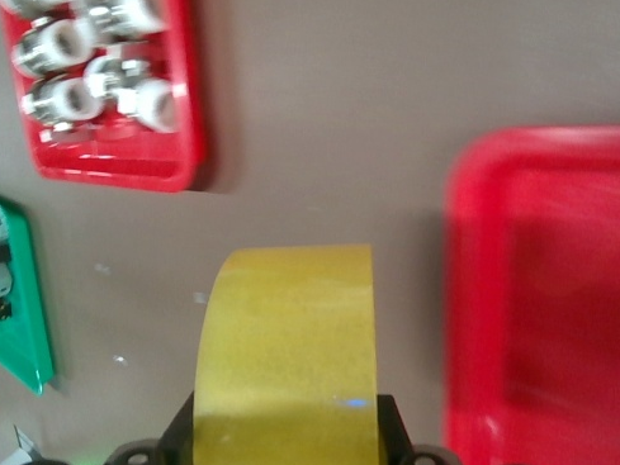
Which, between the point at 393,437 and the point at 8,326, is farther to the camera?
the point at 8,326

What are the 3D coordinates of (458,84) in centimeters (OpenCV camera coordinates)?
(8.4, -8.4, 27.6)

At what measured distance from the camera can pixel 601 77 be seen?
22.9 centimetres

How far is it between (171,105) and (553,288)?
0.31m

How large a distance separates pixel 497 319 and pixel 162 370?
0.43 metres

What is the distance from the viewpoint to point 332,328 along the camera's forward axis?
5.15 inches

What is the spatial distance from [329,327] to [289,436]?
0.03 metres

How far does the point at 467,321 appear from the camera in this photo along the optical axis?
0.896ft

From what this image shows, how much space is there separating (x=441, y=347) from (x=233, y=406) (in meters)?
0.23

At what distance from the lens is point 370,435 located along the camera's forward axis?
120mm

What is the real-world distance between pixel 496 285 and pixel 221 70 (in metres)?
0.27

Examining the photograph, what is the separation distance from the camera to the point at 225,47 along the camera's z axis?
39.1cm

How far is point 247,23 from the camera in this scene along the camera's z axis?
1.213 ft

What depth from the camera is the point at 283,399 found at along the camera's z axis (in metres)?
0.12

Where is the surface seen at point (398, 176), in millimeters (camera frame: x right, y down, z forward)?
(57, -36, 315)

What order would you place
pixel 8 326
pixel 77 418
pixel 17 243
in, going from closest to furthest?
pixel 17 243 < pixel 77 418 < pixel 8 326

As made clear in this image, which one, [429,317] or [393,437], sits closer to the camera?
[393,437]

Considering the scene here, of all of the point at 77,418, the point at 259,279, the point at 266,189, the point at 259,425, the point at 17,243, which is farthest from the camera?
the point at 77,418

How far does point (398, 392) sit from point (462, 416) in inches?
2.83

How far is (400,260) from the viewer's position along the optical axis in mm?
329

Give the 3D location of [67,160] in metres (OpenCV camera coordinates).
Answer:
(-0.284, -0.085, 0.587)

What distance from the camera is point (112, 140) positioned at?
52.6 centimetres

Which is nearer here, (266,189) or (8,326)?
(266,189)
